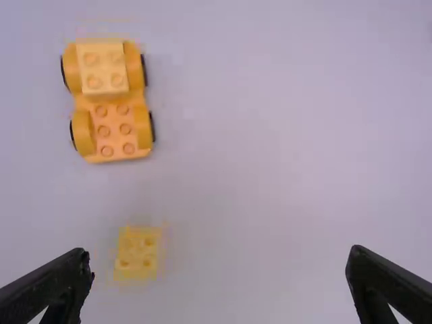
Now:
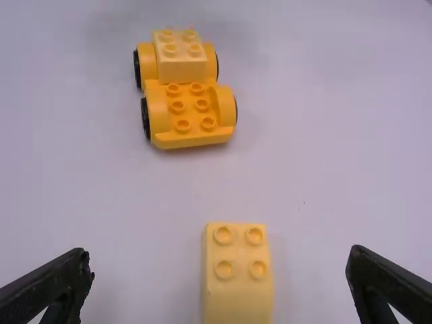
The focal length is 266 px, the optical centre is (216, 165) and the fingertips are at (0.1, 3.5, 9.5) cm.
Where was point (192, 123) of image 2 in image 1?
[114, 148]
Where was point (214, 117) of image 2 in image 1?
[134, 140]
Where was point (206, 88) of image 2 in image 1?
[131, 107]
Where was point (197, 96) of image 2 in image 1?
[121, 116]
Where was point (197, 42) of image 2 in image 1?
[119, 67]
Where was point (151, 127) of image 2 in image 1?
[78, 149]
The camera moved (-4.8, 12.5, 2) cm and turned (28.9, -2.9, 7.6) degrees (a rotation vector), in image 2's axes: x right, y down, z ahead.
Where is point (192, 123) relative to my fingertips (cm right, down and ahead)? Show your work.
In image 1: (114, 148)
Lens distortion: small
Without the rotation = (114, 148) rotated by (-28.9, 2.9, -7.6) degrees = (127, 304)
Shift in y = 304 - 123 = 181 px
Pixels from centre = 304 - 165 = 139 px
Depth = (focal length · move down - pixels from centre · move ahead) / shift = (266 · 12.5 - 139 · 2) / 181 = (3325 - 278) / 181 = 3047 / 181 = 16.8 cm
Right of the camera = (x - centre x) · depth / focal length = (192 - 216) · 16.8 / 266 = -1.5 cm
Down from the camera = (y - centre y) · depth / focal length = (123 - 165) · 16.8 / 266 = -2.7 cm
From the fingertips = (right, down, depth) - fingertips = (-1.5, -2.7, 16.8) - (0.1, 3.5, 9.5) = (-1.6, -6.2, 7.3) cm
Between the fingers? no
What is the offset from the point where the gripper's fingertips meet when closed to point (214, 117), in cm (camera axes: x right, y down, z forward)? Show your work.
In image 1: (134, 140)
Lens distortion: small
Without the rotation = (134, 140) rotated by (-28.9, 2.9, -7.6) degrees = (148, 291)
Shift in y = 291 - 117 = 174 px
Pixels from centre = 291 - 165 = 126 px
Depth = (focal length · move down - pixels from centre · move ahead) / shift = (266 · 12.5 - 126 · 2) / 174 = (3325 - 252) / 174 = 3073 / 174 = 17.7 cm
Right of the camera = (x - centre x) · depth / focal length = (214 - 216) · 17.7 / 266 = -0.1 cm
Down from the camera = (y - centre y) · depth / focal length = (117 - 165) · 17.7 / 266 = -3.2 cm
From the fingertips = (right, down, depth) - fingertips = (-0.1, -3.2, 17.7) - (0.1, 3.5, 9.5) = (-0.2, -6.7, 8.2) cm
Between the fingers? no
